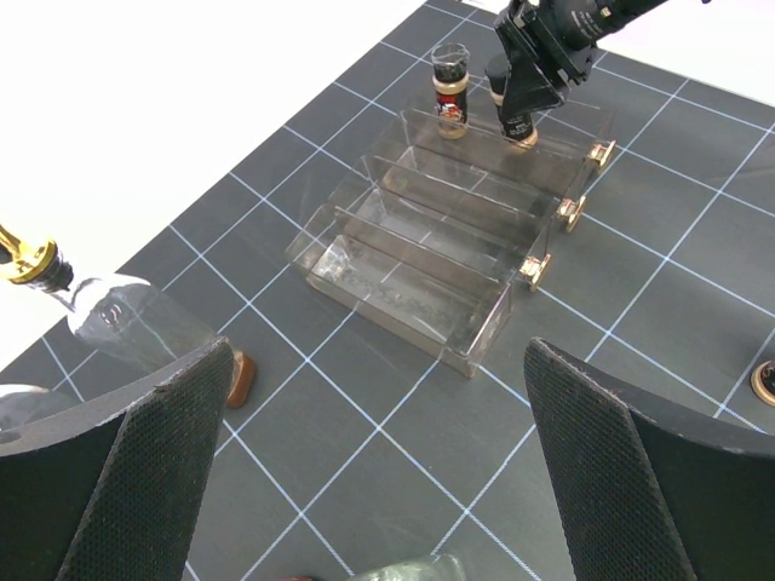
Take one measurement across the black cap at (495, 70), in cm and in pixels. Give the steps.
Physical size: about 3.8 cm
Endpoints: (492, 90), (499, 54)
Size in pixels = sqrt((499 - 492)^2 + (90 - 54)^2) = 37 px
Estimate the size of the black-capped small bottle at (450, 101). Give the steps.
Physical size: about 10.1 cm
Endpoints: (450, 44), (450, 138)
Size in pixels = 138 - 44 = 94 px
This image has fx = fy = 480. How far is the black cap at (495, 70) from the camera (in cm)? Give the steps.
Distance = focal length * physical size / size in pixels = 480 * 3.8 / 37 = 49.3 cm
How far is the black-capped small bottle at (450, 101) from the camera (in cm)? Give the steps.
Distance = focal length * physical size / size in pixels = 480 * 10.1 / 94 = 51.6 cm
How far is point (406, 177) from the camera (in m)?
0.539
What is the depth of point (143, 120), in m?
0.558
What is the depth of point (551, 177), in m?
0.522
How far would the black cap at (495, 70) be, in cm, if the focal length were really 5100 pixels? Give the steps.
Distance = focal length * physical size / size in pixels = 5100 * 3.8 / 37 = 523.8 cm
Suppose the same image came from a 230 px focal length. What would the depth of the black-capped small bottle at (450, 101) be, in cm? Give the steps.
Distance = focal length * physical size / size in pixels = 230 * 10.1 / 94 = 24.7 cm
